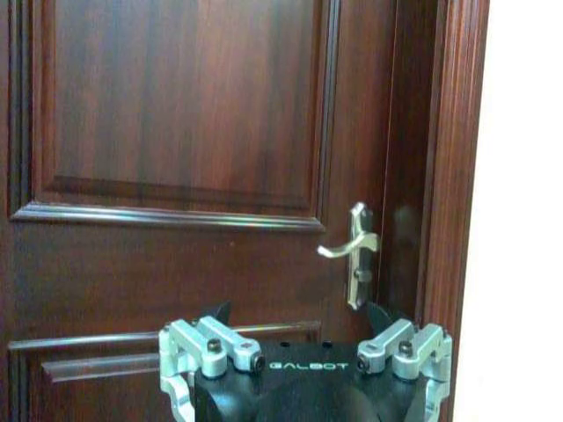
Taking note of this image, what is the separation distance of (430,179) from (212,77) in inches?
14.36

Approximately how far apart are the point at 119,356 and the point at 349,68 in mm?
519

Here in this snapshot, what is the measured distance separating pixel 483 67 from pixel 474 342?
0.358 meters

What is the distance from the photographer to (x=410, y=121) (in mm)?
492

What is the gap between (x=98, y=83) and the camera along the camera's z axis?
1.297 feet

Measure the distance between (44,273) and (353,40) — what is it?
55.3cm

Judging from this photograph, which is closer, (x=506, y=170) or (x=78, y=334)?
(x=78, y=334)

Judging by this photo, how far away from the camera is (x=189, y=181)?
441 millimetres

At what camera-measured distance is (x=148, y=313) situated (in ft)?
1.428

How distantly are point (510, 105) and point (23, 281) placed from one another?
2.594 ft

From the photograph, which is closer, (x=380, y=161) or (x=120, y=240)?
(x=120, y=240)

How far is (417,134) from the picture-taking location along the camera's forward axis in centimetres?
47.8

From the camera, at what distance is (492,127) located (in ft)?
1.625

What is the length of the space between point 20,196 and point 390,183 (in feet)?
1.857

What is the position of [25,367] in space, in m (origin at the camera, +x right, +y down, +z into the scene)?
(-0.363, 0.160, 0.392)

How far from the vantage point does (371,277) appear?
1.776 ft

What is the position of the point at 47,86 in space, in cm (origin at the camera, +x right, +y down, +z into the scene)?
(-32.0, -12.6, 37.7)

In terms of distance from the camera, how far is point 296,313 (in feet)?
1.673

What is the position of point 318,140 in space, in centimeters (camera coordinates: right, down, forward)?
(5.6, -9.6, 50.3)

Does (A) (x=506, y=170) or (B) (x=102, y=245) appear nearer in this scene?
(B) (x=102, y=245)

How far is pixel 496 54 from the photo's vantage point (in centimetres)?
48.7
